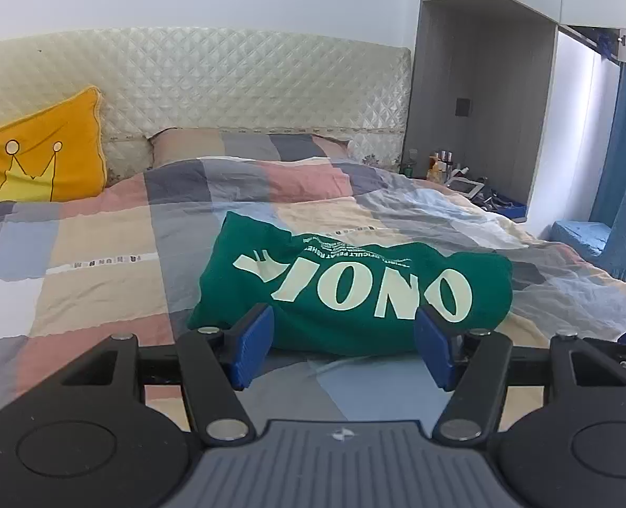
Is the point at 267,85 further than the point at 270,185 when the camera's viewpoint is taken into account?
Yes

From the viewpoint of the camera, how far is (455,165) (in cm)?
175.8

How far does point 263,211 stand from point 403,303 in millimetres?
593

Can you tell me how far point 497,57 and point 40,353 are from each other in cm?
187.0

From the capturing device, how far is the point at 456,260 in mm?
592

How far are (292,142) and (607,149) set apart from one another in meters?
1.659

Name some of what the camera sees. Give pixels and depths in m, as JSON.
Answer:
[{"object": "folded shirt", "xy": [357, 290], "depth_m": 0.528}, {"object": "yellow crown cushion", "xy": [30, 153], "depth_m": 0.934}, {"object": "quilted headboard", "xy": [186, 80], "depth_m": 1.193}, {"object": "patchwork bed cover", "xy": [80, 270], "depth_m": 0.670}]

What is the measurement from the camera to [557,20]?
3.604ft

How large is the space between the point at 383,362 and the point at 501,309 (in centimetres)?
18.1

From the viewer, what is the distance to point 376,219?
103.0cm

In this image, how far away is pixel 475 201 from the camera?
1.495m

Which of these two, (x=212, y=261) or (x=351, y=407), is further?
(x=212, y=261)

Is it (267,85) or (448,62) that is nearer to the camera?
(267,85)

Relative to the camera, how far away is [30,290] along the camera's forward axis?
1.926 ft

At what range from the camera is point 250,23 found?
4.054 ft

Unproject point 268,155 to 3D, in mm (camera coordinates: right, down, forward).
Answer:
(-144, -308, 1215)

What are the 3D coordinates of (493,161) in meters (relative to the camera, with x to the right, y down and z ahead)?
(0.818, -0.413, 1.625)

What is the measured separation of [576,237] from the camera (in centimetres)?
143.9
